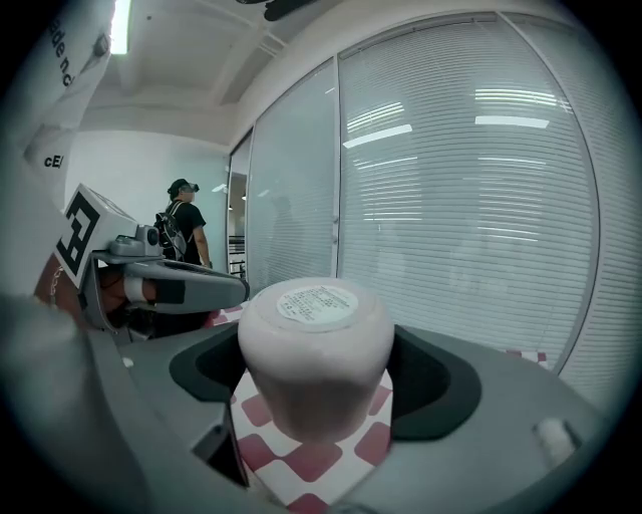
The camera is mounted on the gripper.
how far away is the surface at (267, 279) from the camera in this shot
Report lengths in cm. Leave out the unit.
123
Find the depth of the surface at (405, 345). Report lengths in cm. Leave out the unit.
7
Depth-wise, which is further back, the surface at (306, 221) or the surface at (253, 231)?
surface at (253, 231)
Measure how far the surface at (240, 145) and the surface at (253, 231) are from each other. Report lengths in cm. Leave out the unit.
142
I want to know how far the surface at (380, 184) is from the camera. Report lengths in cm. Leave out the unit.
57
